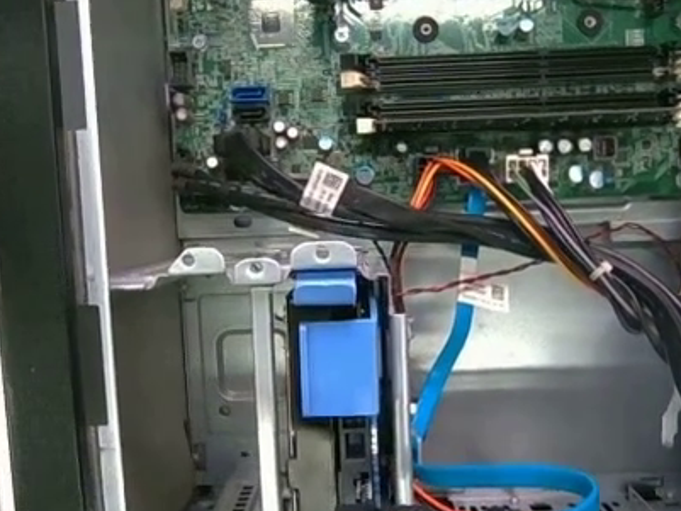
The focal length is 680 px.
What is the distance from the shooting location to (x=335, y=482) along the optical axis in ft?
0.623

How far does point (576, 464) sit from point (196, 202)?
23.3cm

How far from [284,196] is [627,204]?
17.0 centimetres

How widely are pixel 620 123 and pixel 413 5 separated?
0.357 feet

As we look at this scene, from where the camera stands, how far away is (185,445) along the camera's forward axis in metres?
0.323

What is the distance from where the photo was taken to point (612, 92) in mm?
308

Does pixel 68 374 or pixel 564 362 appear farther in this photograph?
pixel 564 362

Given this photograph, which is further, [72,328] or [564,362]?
[564,362]

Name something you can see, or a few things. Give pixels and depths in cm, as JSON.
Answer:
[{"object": "disk", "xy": [365, 438], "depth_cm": 18.9}]

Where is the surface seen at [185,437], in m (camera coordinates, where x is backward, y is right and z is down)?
(-0.325, -0.075, 0.089)

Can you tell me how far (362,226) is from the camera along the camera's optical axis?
26.1cm

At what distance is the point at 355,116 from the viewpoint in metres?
0.309

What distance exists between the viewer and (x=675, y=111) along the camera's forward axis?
0.291 metres

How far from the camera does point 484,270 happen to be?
0.299 metres

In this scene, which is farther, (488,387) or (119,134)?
(488,387)

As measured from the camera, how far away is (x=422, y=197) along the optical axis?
0.912 ft

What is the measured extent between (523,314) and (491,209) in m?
0.080

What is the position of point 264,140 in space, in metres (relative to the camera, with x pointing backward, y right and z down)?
(-0.297, -0.034, -0.050)
